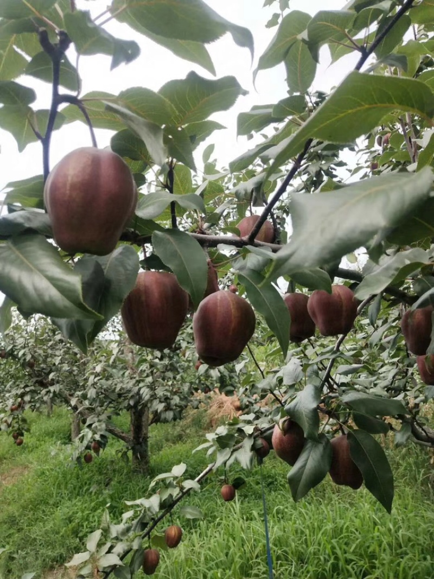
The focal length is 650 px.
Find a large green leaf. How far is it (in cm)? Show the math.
Position in the image: (102, 292)
Edge pixels: (74, 343), (127, 245)
Apparent size = sqrt((127 - 74)^2 + (343 - 245)^2) = 111 px
Physical size ≈ 10.1 cm
Depth = focal length * physical size / apparent size = 650 * 10.1 / 111 = 59.1 cm
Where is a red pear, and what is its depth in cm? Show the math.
Position in the image: (90, 200)
Edge pixels: (83, 252), (96, 148)
Apparent size = sqrt((96 - 83)^2 + (252 - 148)^2) = 105 px
Physical size ≈ 9.2 cm
Depth = focal length * physical size / apparent size = 650 * 9.2 / 105 = 57.0 cm
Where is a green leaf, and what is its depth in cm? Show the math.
Position in the image: (199, 96)
Edge pixels: (161, 95), (246, 91)
Apparent size = sqrt((246 - 161)^2 + (95 - 91)^2) = 85 px
Physical size ≈ 8.1 cm
Depth = focal length * physical size / apparent size = 650 * 8.1 / 85 = 61.9 cm
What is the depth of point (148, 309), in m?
0.680
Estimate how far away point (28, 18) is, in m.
0.543
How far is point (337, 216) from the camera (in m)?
0.420
